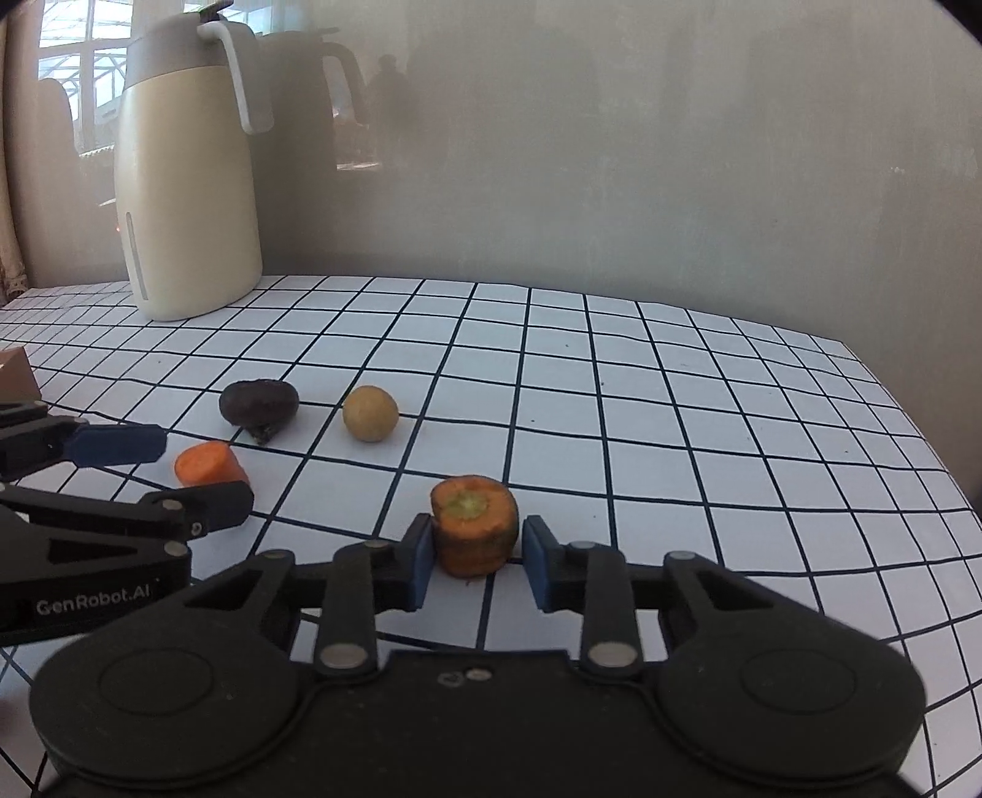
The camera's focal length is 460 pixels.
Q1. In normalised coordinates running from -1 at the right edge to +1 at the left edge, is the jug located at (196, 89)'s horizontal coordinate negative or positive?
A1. positive

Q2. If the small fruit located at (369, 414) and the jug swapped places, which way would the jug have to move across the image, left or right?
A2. right

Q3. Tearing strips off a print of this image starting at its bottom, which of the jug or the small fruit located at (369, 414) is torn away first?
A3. the small fruit

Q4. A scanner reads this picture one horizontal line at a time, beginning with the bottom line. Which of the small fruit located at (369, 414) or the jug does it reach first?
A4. the small fruit

